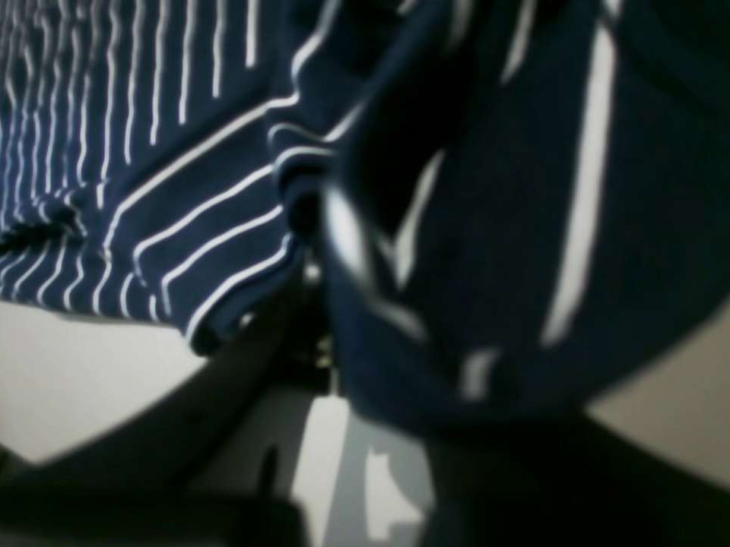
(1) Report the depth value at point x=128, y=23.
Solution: 9.1 inches.
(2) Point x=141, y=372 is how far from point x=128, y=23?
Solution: 7.6 inches.
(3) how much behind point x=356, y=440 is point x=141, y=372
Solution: 2.3 inches.
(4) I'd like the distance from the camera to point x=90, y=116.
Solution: 9.5 inches.
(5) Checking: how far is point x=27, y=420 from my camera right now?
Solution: 11.8 inches.
